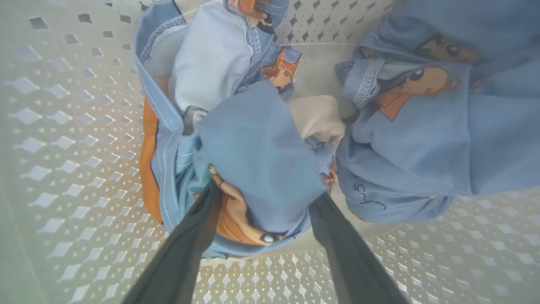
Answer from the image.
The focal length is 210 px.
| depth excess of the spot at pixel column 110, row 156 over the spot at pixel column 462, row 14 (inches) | 1.5 |
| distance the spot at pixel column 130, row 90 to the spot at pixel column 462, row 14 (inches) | 6.8 |
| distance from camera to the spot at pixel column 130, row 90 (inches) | 4.8 |
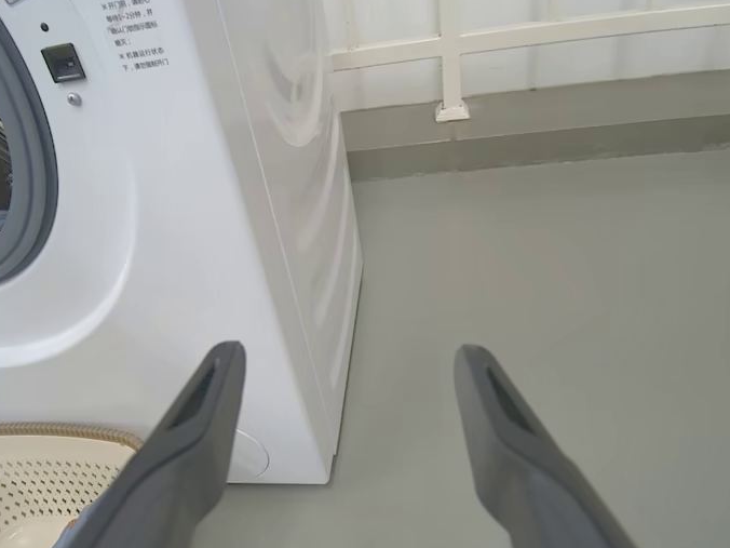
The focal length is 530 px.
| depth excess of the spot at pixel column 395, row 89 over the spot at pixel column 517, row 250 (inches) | 12.3 |
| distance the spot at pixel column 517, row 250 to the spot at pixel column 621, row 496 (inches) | 16.7 |
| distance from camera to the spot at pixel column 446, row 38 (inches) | 41.6 |
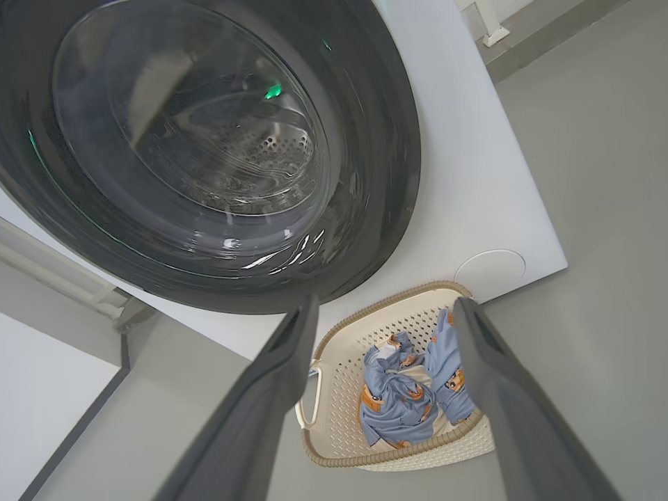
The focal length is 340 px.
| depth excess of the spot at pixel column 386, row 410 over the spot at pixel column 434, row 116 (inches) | 4.8 |
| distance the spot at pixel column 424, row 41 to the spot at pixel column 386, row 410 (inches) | 17.3 |
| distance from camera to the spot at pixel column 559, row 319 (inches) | 17.7 |
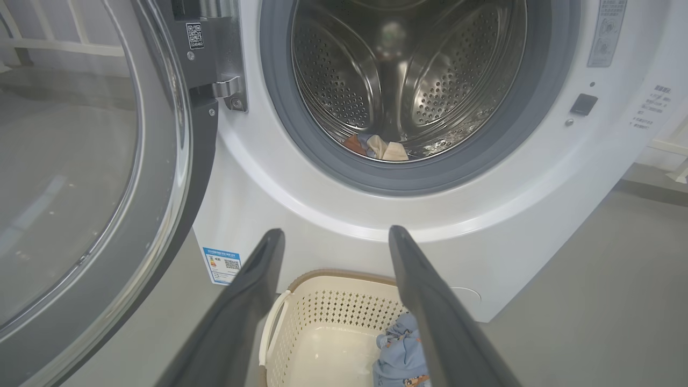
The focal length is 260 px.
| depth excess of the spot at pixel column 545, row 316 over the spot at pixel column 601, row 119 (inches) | 11.3 |
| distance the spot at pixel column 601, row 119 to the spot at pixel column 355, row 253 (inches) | 14.0 |
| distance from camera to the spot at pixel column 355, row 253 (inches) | 17.0 |
